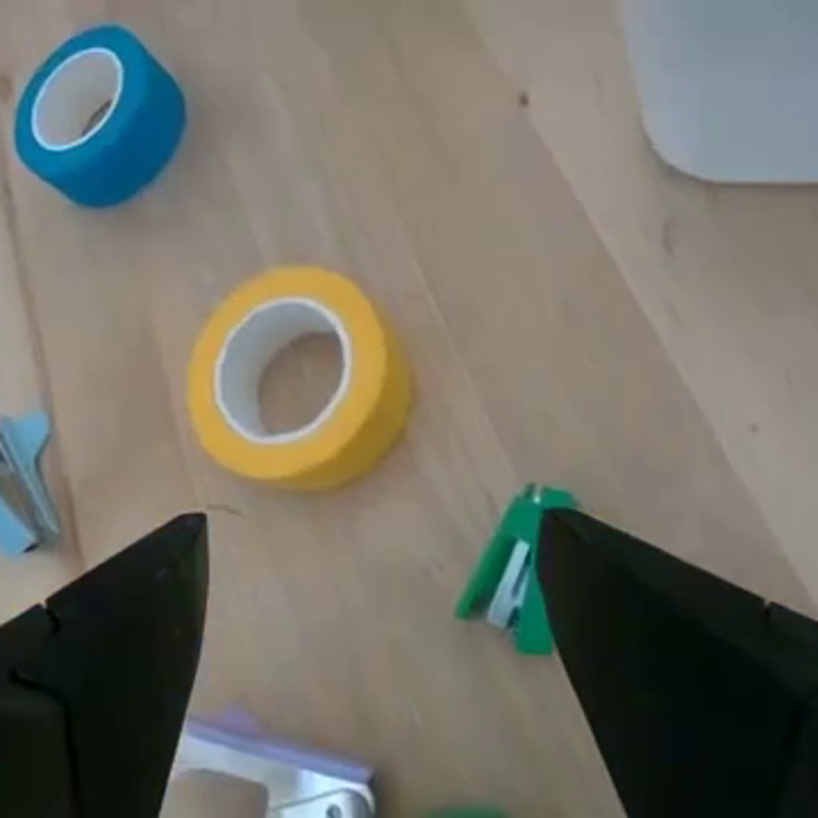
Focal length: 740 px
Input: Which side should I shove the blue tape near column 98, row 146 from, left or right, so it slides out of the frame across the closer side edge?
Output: Right
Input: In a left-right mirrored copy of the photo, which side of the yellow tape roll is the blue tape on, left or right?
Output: Right
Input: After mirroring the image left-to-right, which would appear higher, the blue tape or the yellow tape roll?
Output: The blue tape
